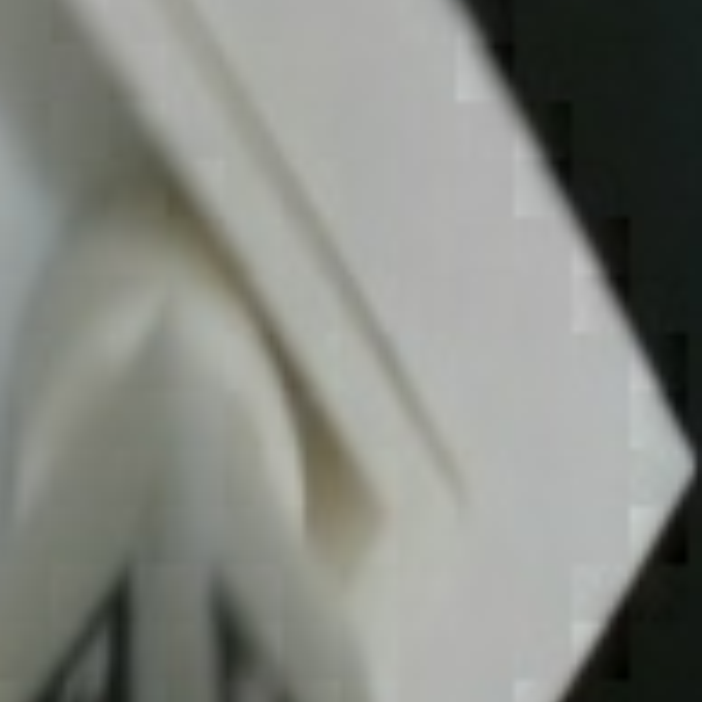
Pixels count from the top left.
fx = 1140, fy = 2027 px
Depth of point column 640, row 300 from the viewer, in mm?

171

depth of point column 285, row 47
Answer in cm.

12.2

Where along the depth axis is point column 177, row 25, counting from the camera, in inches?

4.7

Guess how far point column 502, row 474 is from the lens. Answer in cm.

13.7

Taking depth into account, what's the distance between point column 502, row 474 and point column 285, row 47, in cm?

3.9

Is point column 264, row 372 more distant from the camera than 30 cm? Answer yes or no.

No.

